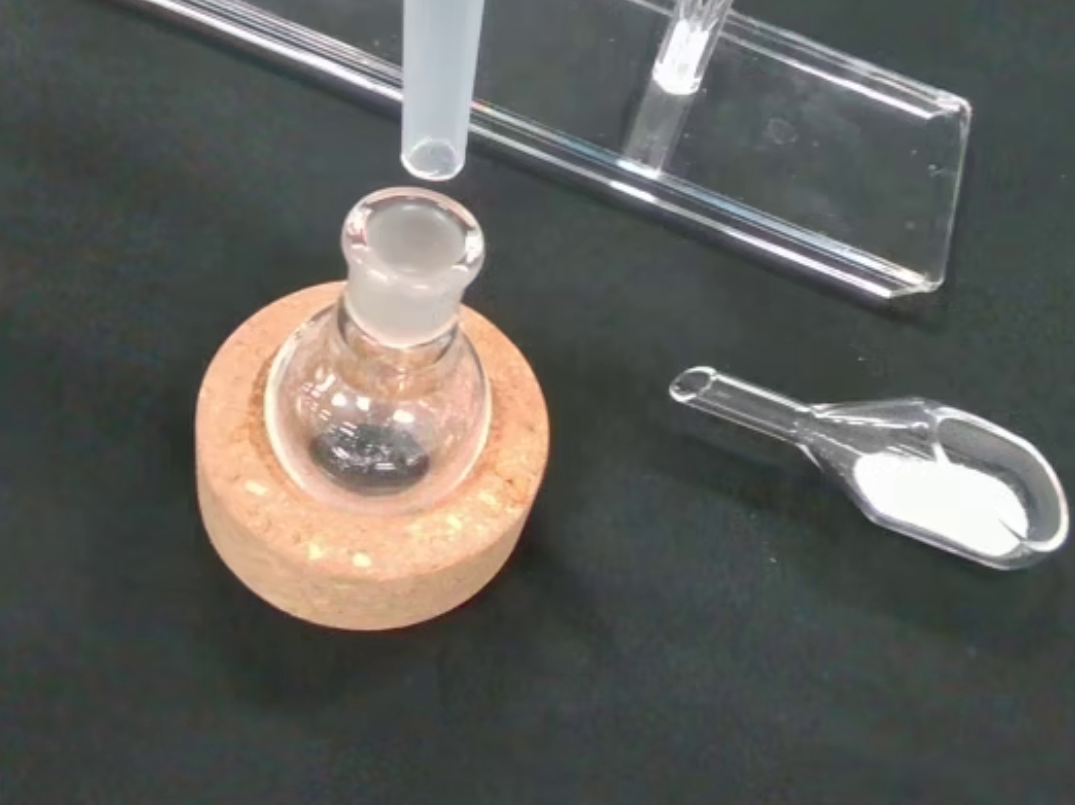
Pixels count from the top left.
### What's the z-distance of the small round-bottom flask from the camera?
1. 25.5 centimeters
2. 16.4 centimeters
3. 39.7 centimeters
4. 10.5 centimeters
1

### What's the minimum gripper opening that fits around the small round-bottom flask?
1. 4.3 centimeters
2. 6.6 centimeters
3. 2.8 centimeters
1

